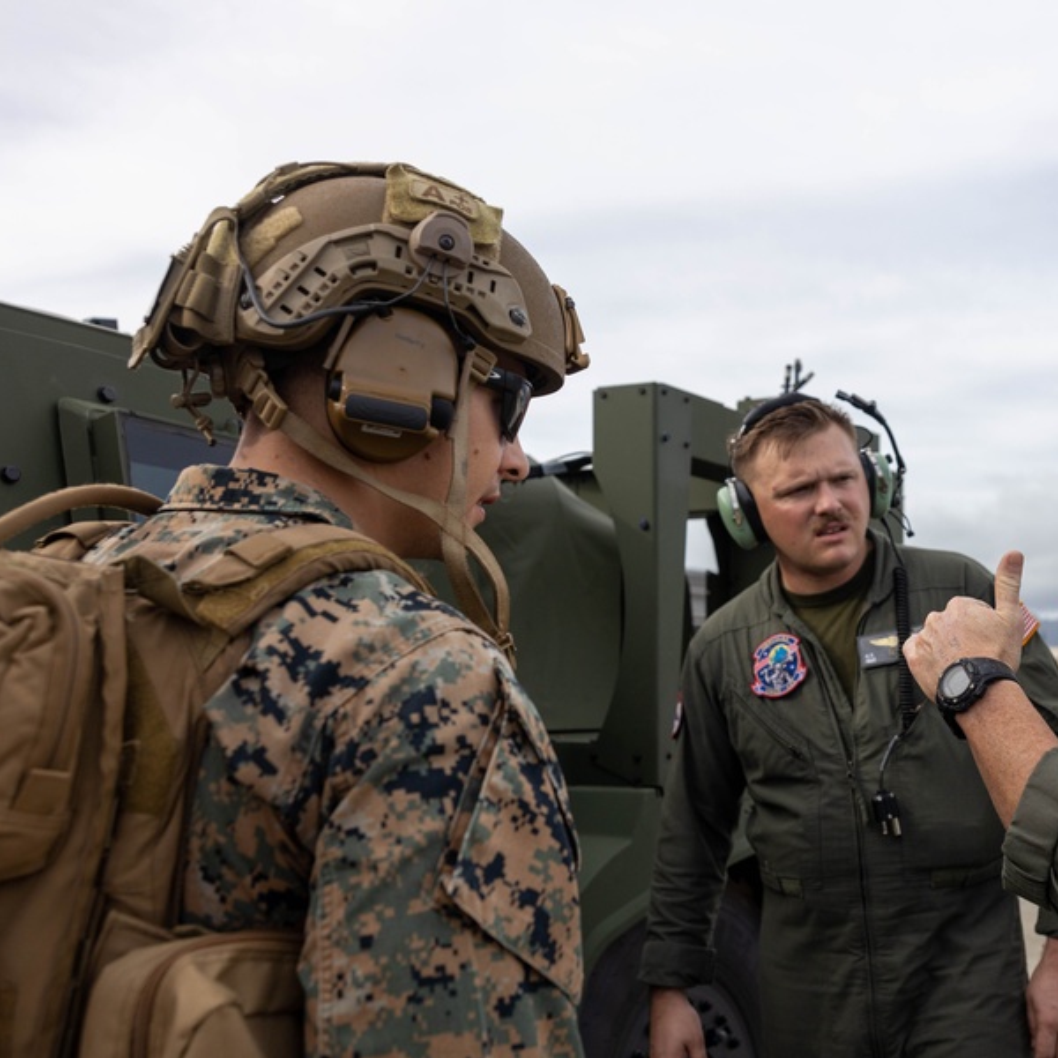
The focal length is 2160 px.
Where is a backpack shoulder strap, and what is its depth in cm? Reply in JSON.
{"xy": [261, 573], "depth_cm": 129.1}
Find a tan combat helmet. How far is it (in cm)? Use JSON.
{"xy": [346, 283], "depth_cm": 140.8}
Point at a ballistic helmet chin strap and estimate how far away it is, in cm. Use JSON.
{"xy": [420, 503], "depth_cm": 145.3}
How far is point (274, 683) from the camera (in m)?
1.260
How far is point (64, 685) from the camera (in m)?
1.200
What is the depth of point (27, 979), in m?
1.213
